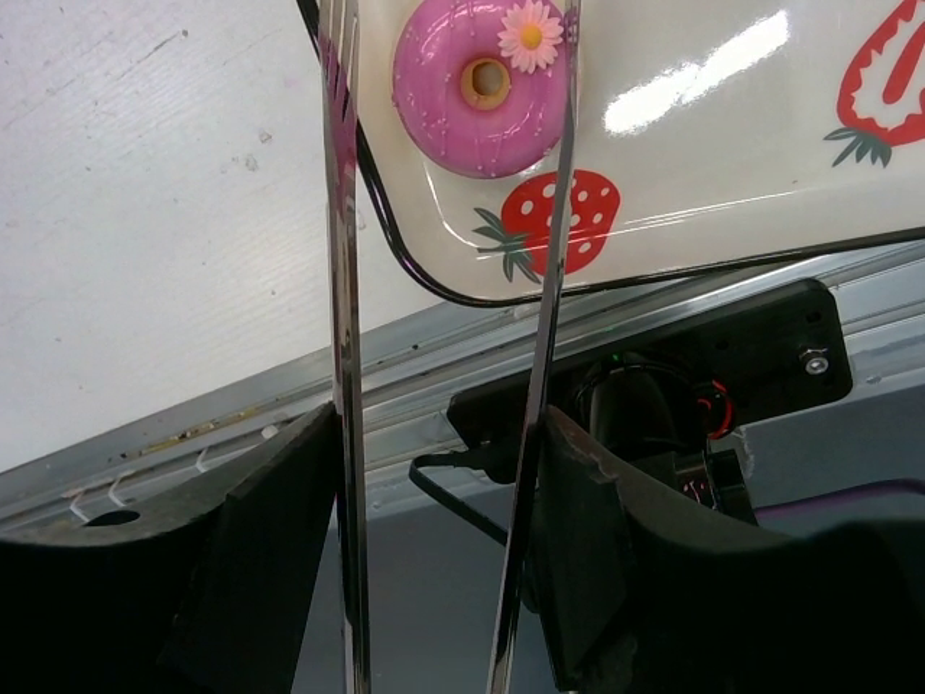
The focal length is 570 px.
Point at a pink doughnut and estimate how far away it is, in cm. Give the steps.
Pixel: (448, 39)
Opposite edges: (393, 88), (565, 88)
Size in the image = 565 - 393 = 172 px
True size: about 6.0 cm
Distance from the camera = focal length * true size / size in the image = 570 * 6.0 / 172 = 19.9 cm
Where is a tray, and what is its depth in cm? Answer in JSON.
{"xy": [753, 130], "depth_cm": 21.8}
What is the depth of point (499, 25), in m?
0.183
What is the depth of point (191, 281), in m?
0.304
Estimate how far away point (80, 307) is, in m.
0.326
